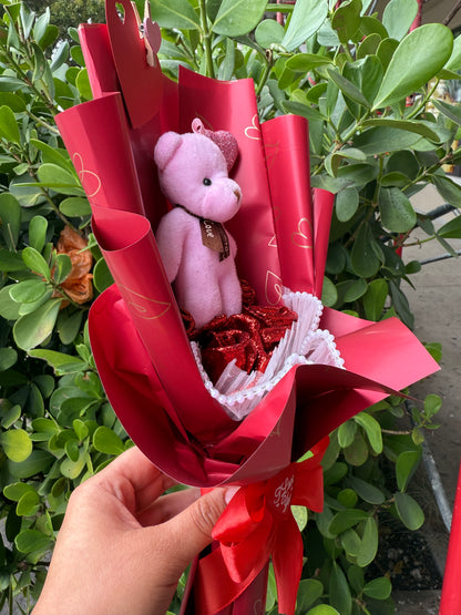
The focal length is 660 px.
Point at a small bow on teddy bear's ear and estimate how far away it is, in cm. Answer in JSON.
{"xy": [219, 141], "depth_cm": 38.2}
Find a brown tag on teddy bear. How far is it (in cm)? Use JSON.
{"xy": [215, 237], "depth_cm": 36.5}
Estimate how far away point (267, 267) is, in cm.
40.9
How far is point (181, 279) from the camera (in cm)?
36.9
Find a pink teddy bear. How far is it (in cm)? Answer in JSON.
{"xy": [198, 222], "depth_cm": 36.7}
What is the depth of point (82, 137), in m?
0.309
